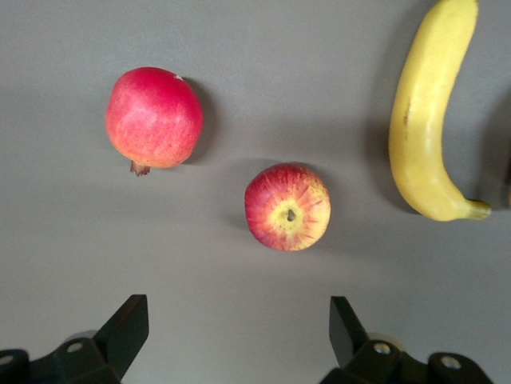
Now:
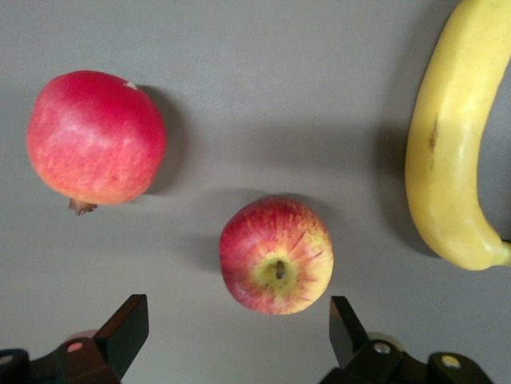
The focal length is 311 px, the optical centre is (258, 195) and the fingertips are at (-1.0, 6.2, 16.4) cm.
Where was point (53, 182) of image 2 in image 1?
[125, 148]
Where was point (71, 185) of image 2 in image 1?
[138, 151]
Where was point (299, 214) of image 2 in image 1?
[305, 173]
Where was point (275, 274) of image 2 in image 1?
[286, 218]
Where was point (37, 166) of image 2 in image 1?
[115, 137]
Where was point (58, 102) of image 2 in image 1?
[132, 90]
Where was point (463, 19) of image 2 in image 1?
[429, 25]
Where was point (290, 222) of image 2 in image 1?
[298, 178]
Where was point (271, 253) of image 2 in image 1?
[284, 201]
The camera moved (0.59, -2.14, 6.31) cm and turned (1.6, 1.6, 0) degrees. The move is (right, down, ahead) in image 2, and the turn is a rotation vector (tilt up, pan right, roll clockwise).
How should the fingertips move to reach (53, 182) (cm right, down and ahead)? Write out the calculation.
In image 1: (125, 148)
Lens distortion: small
Without the rotation = (125, 148) rotated by (-1.6, -1.6, 0) degrees = (115, 156)
Shift in x = 115 - 53 = 62 px
Pixels from centre = 115 - 258 = -143 px
Depth = (focal length * move right - pixels from centre * move ahead) / shift = (311 * 0.59 - (-143) * 6.31) / 62 = (183.49 - (-902.33)) / 62 = 1085.82 / 62 = 17.5 cm
Right of the camera: about -11.7 cm
Down from the camera: about -0.8 cm
From the fingertips = (right, down, depth) - fingertips = (-11.7, -0.8, 17.5) - (-1.0, 6.2, 16.4) = (-10.7, -7.0, 1.1) cm
Between the fingers? no
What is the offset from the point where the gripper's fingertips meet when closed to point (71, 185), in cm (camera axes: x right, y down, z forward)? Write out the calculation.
In image 1: (138, 151)
Lens distortion: small
Without the rotation = (138, 151) rotated by (-1.6, -1.6, 0) degrees = (128, 159)
Shift in x = 128 - 71 = 57 px
Pixels from centre = 128 - 258 = -130 px
Depth = (focal length * move right - pixels from centre * move ahead) / shift = (311 * 0.59 - (-130) * 6.31) / 57 = (183.49 - (-820.3)) / 57 = 1003.79 / 57 = 17.6 cm
Right of the camera = (x - centre x) * depth / focal length = (71 - 258) * 17.6 / 311 = -10.6 cm
Down from the camera = (y - centre y) * depth / focal length = (185 - 195) * 17.6 / 311 = -0.6 cm
From the fingertips = (right, down, depth) - fingertips = (-10.6, -0.6, 17.6) - (-1.0, 6.2, 16.4) = (-9.6, -6.8, 1.2) cm
Between the fingers? no
